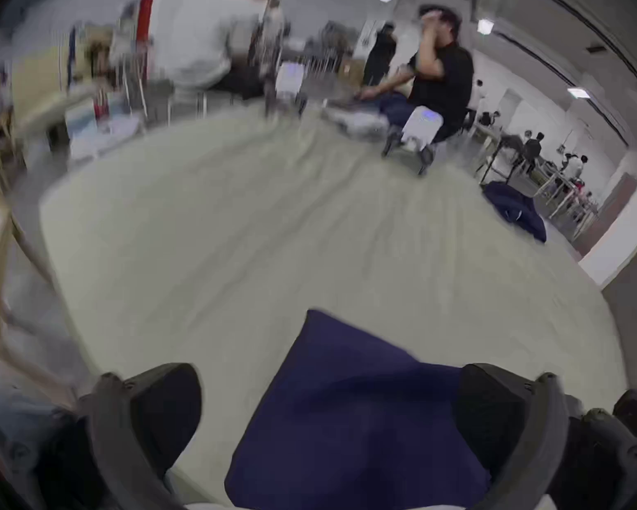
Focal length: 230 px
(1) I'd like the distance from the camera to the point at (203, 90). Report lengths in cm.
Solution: 85.5
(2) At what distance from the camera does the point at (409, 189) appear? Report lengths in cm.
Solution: 54.9
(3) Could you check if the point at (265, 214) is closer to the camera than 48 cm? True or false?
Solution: True.
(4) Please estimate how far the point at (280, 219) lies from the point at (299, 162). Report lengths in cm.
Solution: 21.0
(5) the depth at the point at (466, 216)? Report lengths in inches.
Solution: 21.6
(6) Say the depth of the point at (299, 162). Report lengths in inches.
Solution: 19.8
